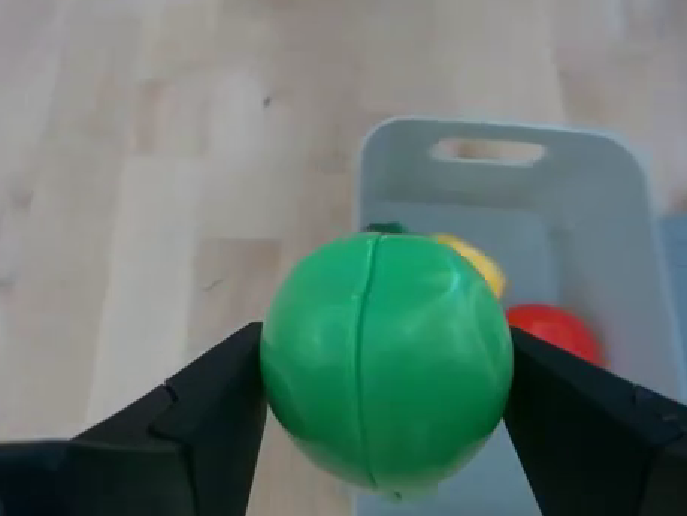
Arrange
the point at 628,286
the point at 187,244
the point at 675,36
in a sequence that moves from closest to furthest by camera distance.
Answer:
the point at 628,286 < the point at 187,244 < the point at 675,36

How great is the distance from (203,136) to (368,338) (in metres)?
0.244

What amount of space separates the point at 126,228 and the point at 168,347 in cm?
7.1

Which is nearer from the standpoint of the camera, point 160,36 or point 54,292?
point 54,292

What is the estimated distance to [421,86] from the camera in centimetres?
31.2

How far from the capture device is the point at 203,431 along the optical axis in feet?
0.209

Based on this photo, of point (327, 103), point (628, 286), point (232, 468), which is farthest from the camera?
point (327, 103)

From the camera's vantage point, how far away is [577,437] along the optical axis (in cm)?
7.4

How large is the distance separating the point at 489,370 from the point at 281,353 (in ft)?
0.114

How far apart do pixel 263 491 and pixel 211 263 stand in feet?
0.397

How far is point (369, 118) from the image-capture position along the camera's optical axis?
0.990ft

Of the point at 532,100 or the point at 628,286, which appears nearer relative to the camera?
the point at 628,286

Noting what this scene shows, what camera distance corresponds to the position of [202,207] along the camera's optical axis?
27.6cm

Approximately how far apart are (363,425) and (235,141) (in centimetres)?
24.3

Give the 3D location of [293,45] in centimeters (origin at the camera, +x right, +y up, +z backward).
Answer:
(-3.2, 13.6, -31.2)

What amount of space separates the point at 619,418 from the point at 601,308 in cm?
21.7

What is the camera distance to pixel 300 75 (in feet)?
1.004

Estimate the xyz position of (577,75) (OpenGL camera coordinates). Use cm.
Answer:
(15.8, 12.3, -32.6)

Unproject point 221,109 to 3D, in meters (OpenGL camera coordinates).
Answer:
(-0.074, 0.090, -0.294)

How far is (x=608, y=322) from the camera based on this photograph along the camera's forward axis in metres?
0.249

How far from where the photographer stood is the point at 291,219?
0.916ft

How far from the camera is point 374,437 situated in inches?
3.01
